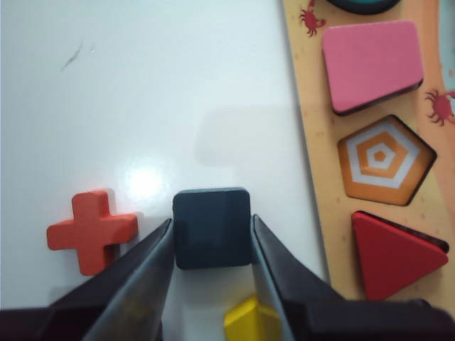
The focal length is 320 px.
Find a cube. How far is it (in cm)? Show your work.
Pixel: (212, 227)
Edge pixels: (210, 189), (214, 268)
Size in the image = sqrt((214 - 210)**2 + (268 - 189)**2) = 79 px
Actual size ~ 3.3 cm
Depth = focal length * actual size / size in the image = 320 * 3.3 / 79 = 13.4 cm
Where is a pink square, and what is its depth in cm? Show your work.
Pixel: (371, 65)
Edge pixels: (366, 23), (380, 99)
Size in the image = sqrt((380 - 366)**2 + (99 - 23)**2) = 77 px
Actual size ~ 2.9 cm
Depth = focal length * actual size / size in the image = 320 * 2.9 / 77 = 12.1 cm
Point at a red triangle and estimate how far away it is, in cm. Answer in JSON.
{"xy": [391, 256], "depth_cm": 12.7}
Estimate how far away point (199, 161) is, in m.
0.145
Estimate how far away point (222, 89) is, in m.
0.144
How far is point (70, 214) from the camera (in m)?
0.147
